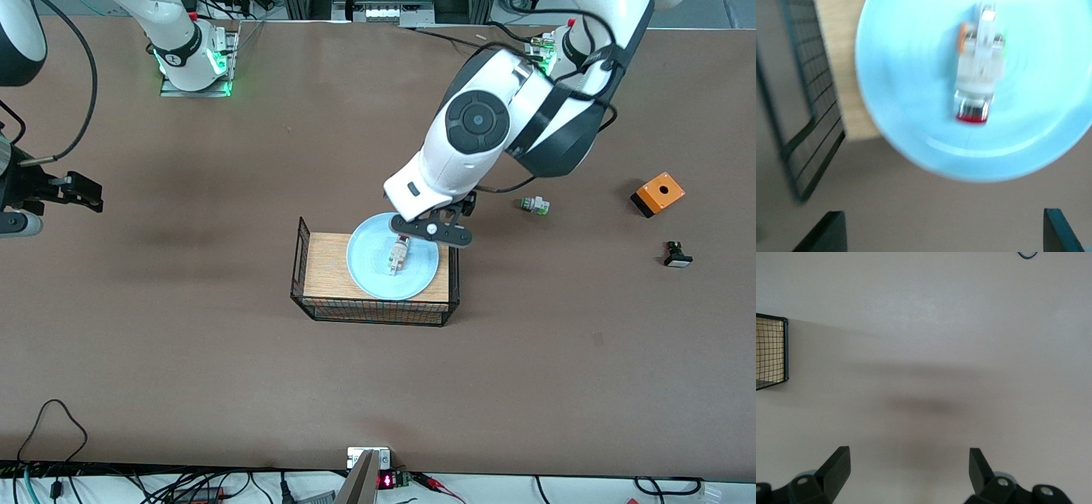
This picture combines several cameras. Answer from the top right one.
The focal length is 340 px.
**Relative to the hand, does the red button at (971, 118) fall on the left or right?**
right

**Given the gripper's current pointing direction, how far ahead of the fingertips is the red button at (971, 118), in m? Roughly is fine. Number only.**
0.07

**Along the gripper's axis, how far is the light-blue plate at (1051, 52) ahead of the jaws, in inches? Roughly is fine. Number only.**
4

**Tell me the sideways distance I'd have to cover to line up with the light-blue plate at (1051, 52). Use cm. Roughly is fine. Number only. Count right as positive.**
7

